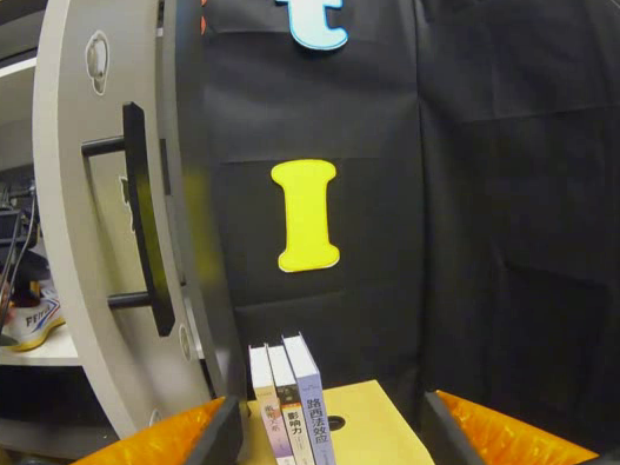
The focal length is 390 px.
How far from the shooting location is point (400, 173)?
1042 millimetres

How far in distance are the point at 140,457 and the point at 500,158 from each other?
34.74 inches

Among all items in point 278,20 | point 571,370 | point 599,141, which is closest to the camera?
point 599,141

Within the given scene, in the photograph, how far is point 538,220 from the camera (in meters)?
0.685

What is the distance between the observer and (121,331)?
0.209 m

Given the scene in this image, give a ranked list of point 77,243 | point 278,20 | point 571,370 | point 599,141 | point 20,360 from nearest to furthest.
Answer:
point 77,243 → point 20,360 → point 599,141 → point 571,370 → point 278,20

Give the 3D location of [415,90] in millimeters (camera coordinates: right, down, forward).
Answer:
(313, -483, 1023)

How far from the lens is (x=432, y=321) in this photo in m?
1.091

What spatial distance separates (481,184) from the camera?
0.846 m

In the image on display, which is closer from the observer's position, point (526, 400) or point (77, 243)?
point (77, 243)

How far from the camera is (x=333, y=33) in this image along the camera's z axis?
93.1 centimetres

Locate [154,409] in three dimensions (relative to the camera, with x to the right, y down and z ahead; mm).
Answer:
(-113, 143, 228)

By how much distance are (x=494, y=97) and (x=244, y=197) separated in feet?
2.225

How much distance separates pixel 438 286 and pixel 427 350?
0.850 ft

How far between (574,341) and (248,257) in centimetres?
80.8

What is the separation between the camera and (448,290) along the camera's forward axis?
1.006 meters

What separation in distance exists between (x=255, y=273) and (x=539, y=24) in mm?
968

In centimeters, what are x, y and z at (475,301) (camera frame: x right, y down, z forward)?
(43.1, 20.6, 90.1)

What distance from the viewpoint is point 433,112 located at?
98.5 centimetres

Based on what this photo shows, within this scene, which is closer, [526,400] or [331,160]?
[526,400]

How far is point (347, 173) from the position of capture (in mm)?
1006

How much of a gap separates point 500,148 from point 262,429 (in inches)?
34.62

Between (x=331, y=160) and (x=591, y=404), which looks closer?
(x=591, y=404)
